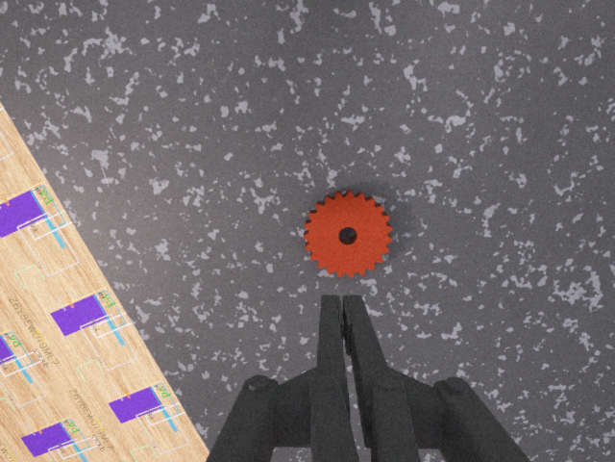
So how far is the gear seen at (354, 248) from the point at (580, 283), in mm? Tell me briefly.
Somewhere around 160 mm.

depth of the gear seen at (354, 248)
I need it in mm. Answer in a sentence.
I'd say 258 mm.

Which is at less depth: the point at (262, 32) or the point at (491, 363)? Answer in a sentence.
Pretty sure it's the point at (262, 32).

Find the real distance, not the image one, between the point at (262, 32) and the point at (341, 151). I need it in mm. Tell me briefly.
About 86 mm.

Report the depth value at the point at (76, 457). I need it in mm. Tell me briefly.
Roughly 1423 mm.

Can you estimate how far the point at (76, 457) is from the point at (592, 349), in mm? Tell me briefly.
Looks like 1702 mm.

